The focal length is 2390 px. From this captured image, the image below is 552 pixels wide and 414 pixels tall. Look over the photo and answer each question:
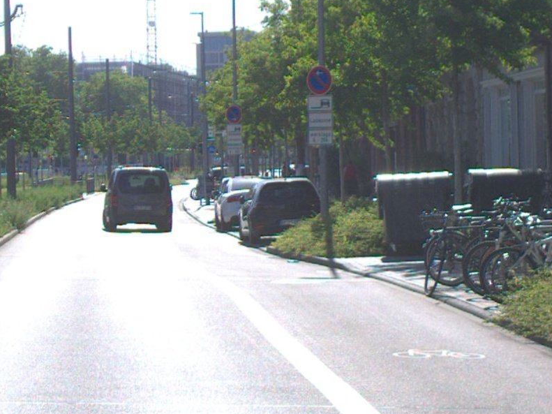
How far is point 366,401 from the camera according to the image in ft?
55.1

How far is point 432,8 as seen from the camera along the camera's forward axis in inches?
1727

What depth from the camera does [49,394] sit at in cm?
1681

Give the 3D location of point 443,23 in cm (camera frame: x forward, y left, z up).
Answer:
(4215, -292, 319)

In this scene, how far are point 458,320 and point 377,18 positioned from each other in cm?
2774

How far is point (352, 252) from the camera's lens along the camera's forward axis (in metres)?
42.8

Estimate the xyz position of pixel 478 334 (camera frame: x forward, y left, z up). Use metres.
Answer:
(23.71, -1.99, -1.24)

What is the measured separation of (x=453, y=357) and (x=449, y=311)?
6491mm

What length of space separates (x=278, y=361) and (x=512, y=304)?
7.86 meters

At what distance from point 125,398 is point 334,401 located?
1457 millimetres

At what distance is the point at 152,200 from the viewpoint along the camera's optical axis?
66.7 meters

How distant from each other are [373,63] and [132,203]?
15079mm

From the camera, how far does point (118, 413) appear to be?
1564 cm

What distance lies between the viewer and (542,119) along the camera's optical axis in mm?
65133

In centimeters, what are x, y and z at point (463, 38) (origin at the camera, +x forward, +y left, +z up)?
(4254, -329, 296)

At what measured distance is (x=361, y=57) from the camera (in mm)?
53686

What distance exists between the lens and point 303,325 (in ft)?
80.9

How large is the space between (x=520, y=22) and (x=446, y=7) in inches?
55.0
